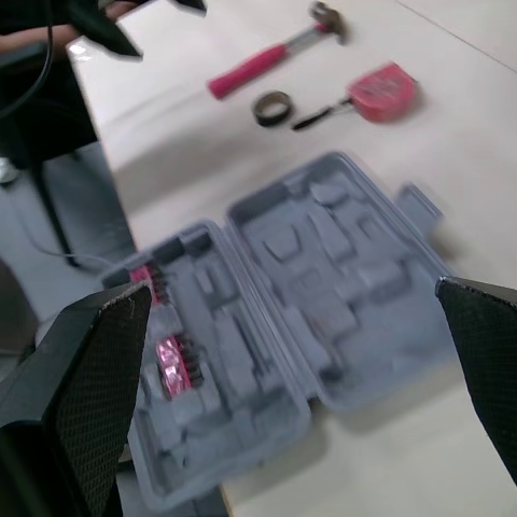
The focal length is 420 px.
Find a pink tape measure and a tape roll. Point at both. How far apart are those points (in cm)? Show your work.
Pink tape measure: at (381, 94), depth: about 40.3 cm
Tape roll: at (271, 108), depth: about 46.0 cm
Offset in the image plane: about 10.4 cm
Depth offset = 46.0 - 40.3 = 5.7 cm
Straight-line distance = sqrt(offset in the image plane^2 + depth offset^2) = sqrt(10.4^2 + 5.7^2) = 11.9 cm
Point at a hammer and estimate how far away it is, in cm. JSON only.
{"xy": [329, 21], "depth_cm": 48.7}
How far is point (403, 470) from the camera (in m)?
0.24
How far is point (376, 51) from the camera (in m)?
0.46
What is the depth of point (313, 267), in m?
0.33
